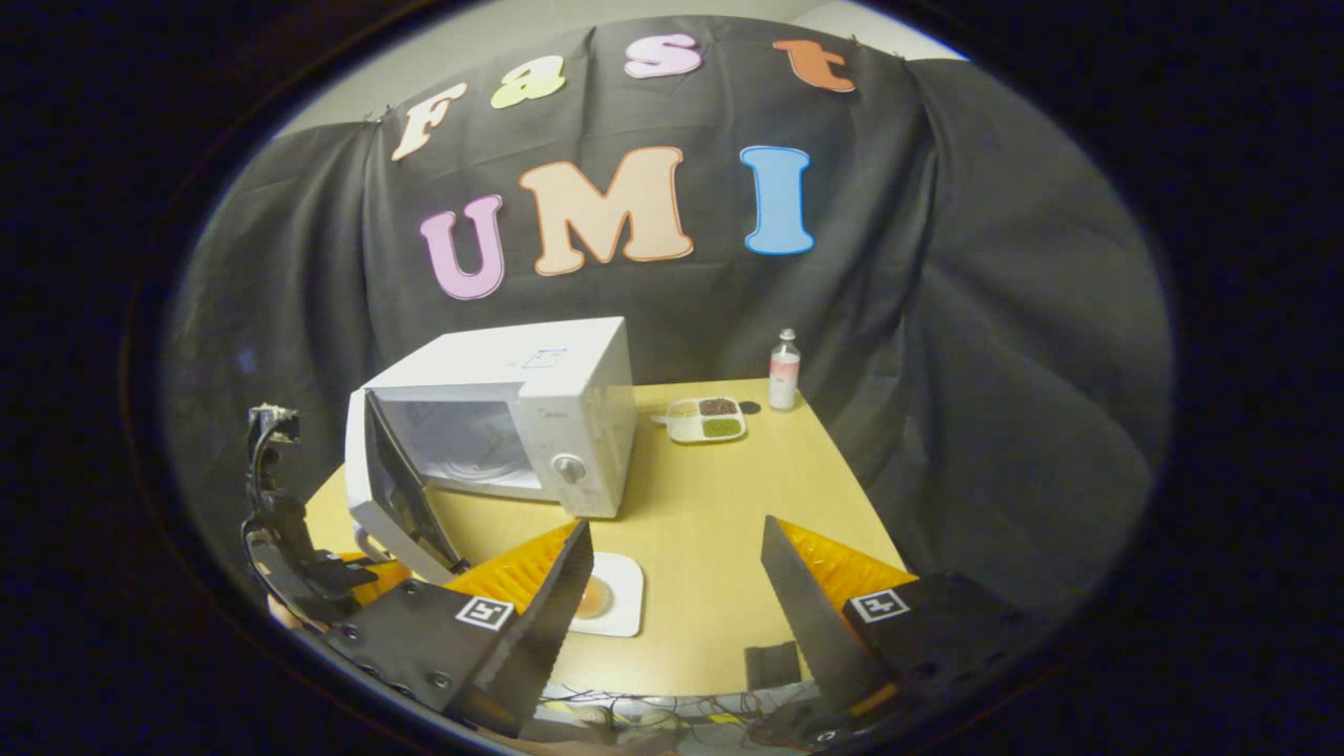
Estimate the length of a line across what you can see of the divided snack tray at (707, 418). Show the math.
Real size ≈ 16.1 cm
Opposite edges: (665, 421), (745, 417)
Apparent size = √((745 − 665)² + (421 − 417)²) = 80 px
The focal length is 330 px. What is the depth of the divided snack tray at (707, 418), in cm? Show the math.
Depth = focal length × real size ÷ apparent size = 330 × 16.1 ÷ 80 = 66.4 cm
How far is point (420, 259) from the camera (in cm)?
65.4
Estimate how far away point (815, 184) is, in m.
0.565
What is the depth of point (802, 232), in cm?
62.8
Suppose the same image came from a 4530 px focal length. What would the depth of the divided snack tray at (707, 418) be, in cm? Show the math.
Depth = focal length × real size ÷ apparent size = 4530 × 16.1 ÷ 80 = 911.7 cm
